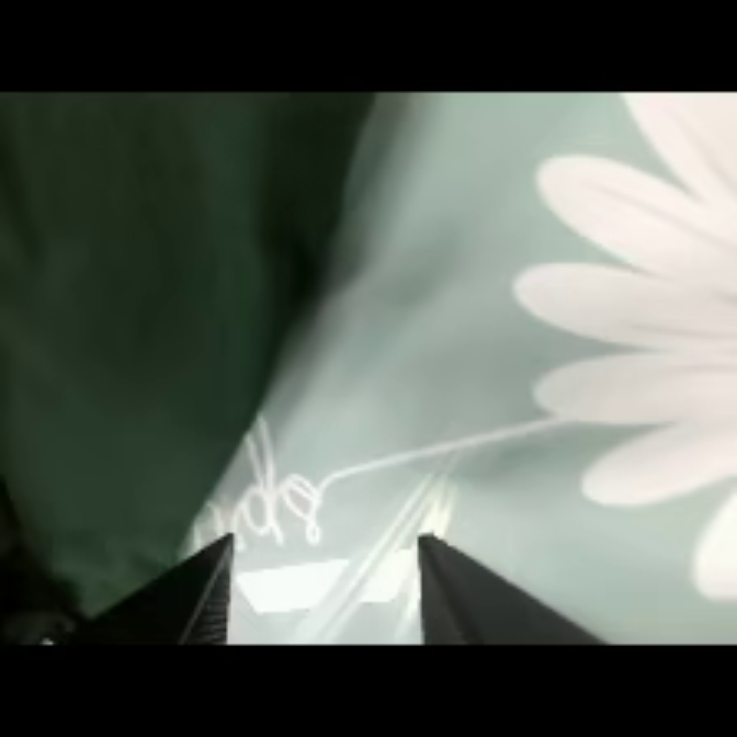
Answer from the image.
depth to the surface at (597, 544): 7 inches
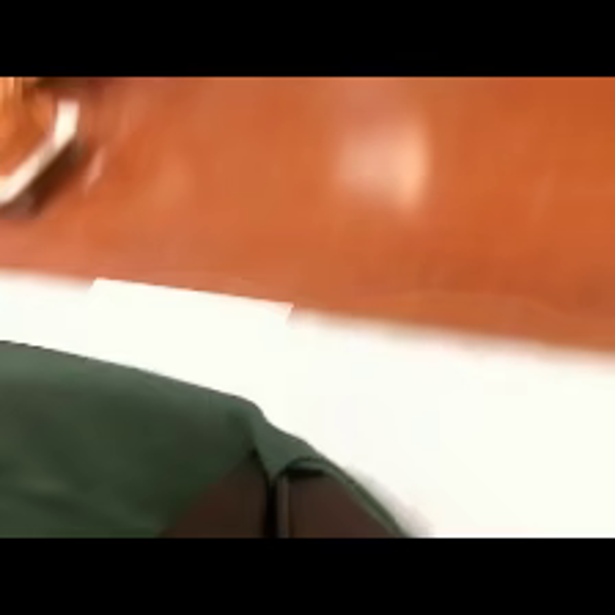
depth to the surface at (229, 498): 6 inches
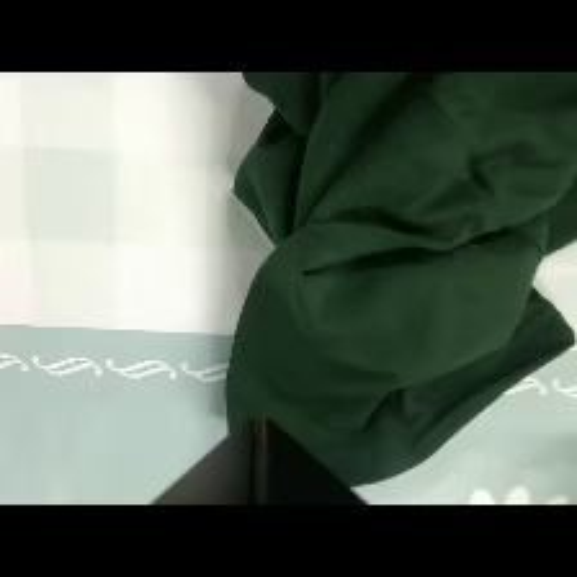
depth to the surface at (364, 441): 10 inches
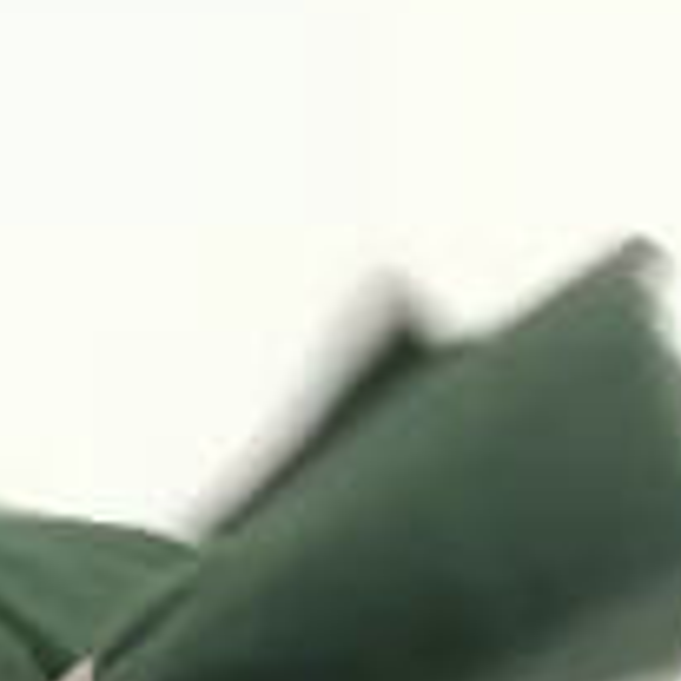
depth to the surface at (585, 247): 18 inches
